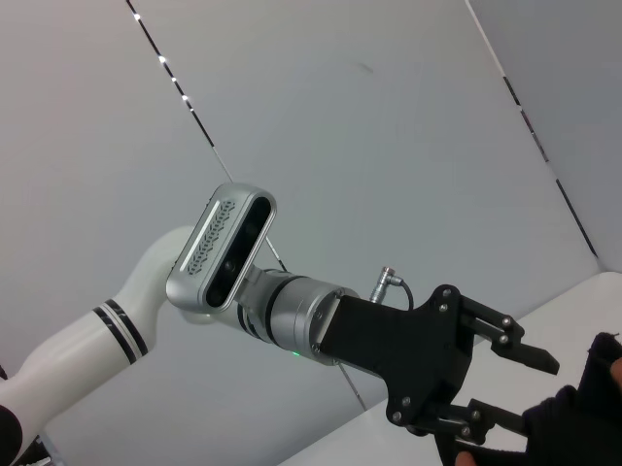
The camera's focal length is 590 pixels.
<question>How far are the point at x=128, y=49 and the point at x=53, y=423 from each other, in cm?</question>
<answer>~51.9 cm</answer>
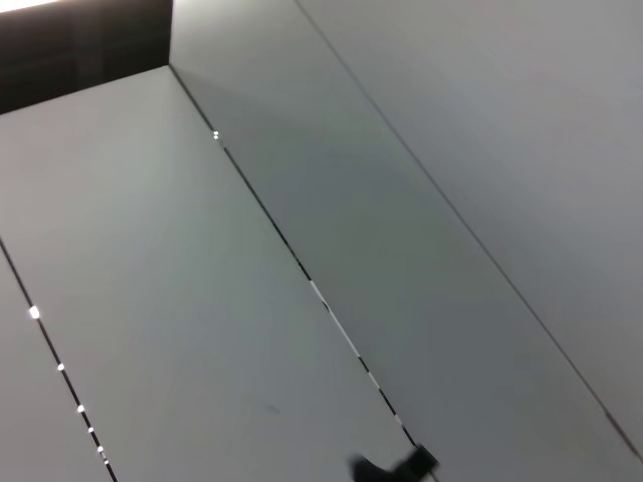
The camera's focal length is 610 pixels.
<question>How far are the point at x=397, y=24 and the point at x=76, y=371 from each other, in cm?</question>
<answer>~69.0 cm</answer>
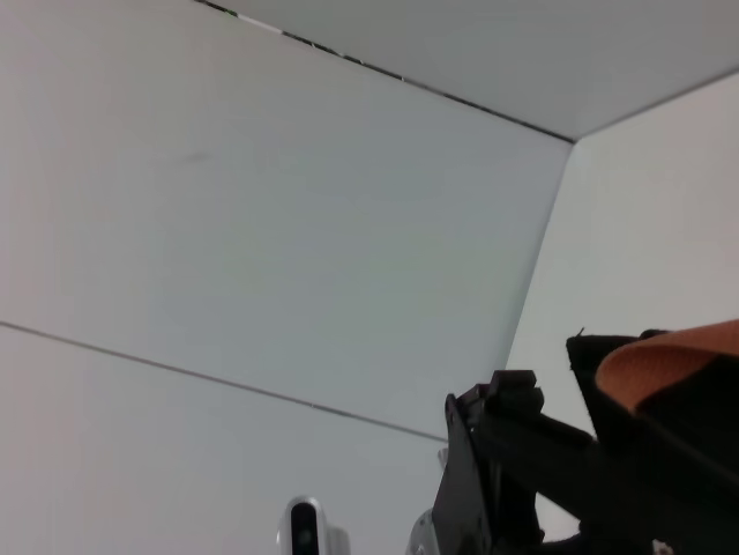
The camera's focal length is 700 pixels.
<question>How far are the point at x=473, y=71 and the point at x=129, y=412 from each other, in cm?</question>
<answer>~53.2 cm</answer>
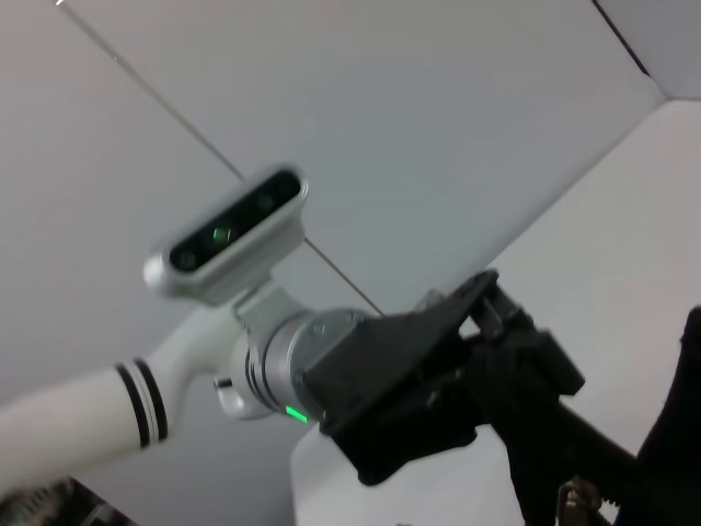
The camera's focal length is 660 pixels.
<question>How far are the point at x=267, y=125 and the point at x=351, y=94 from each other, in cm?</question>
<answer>~9.5 cm</answer>
